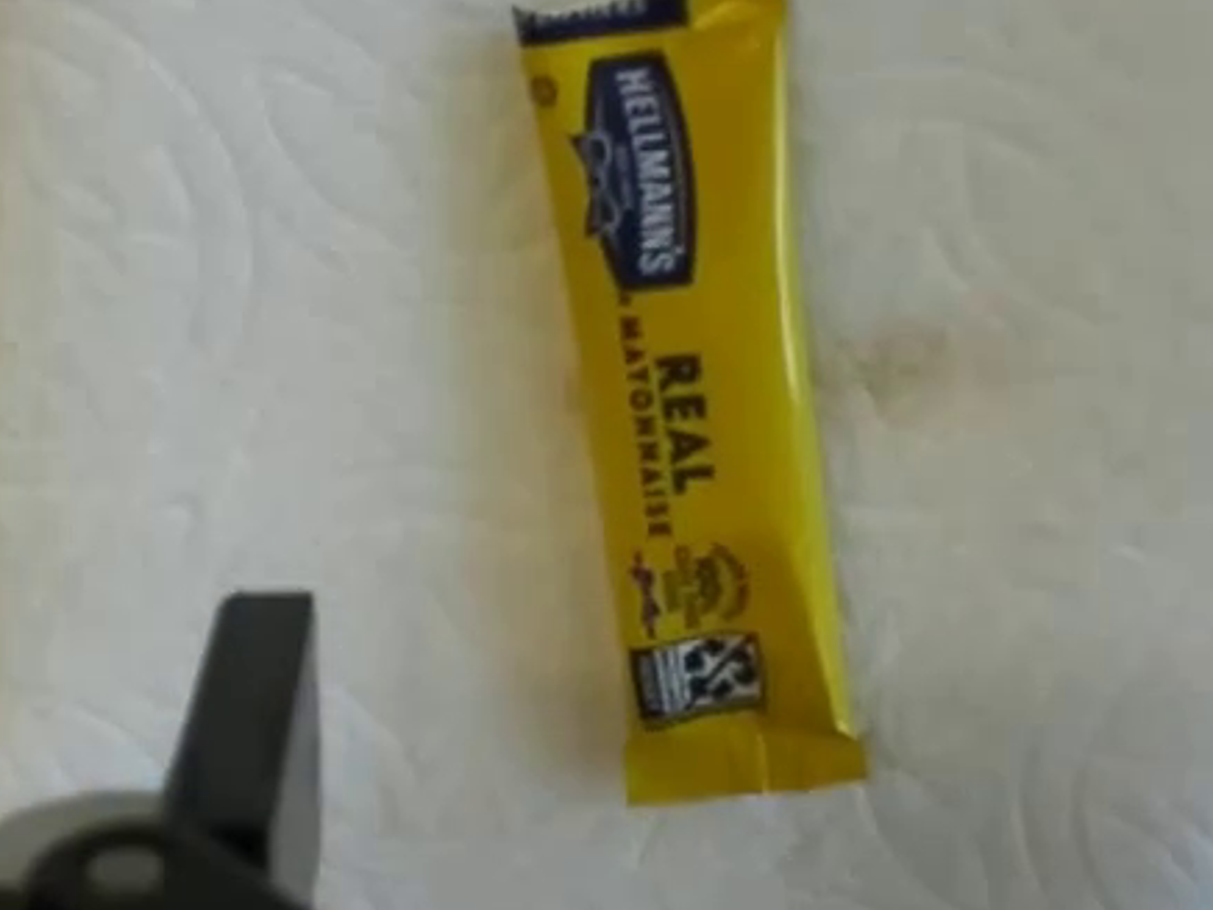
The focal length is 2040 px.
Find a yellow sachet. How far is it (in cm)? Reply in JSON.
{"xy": [655, 65], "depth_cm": 21.9}
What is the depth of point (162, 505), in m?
0.245
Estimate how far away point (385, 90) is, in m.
0.224
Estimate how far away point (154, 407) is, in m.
0.240
